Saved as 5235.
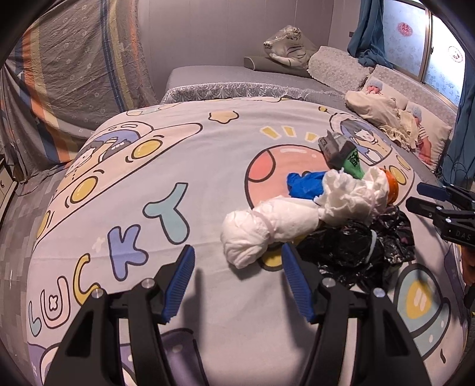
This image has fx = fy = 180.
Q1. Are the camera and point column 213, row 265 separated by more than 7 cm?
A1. Yep

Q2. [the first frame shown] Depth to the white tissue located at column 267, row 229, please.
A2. 13.0 cm

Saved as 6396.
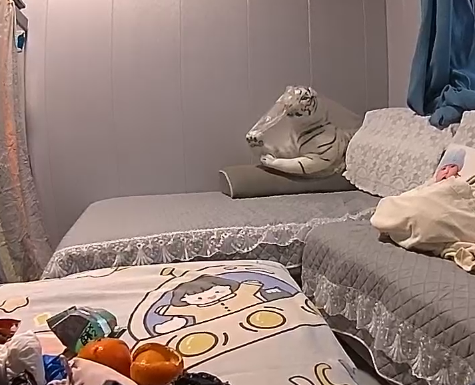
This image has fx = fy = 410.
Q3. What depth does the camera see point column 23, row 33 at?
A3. 188.4 cm

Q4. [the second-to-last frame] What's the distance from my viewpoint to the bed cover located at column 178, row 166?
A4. 20.9 cm

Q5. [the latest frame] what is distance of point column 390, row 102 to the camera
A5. 262.2 cm

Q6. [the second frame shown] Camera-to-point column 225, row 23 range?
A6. 232.2 cm

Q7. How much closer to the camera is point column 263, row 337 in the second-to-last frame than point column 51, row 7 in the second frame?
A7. 196.4 cm

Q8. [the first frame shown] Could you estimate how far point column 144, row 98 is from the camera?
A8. 117.6 cm

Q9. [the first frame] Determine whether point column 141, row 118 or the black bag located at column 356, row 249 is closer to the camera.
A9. The black bag located at column 356, row 249

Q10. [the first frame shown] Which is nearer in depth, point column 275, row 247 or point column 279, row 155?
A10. Point column 275, row 247

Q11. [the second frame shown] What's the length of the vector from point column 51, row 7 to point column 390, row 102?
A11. 225.8 cm

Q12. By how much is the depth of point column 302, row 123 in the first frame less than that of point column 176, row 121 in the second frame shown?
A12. 202.8 cm

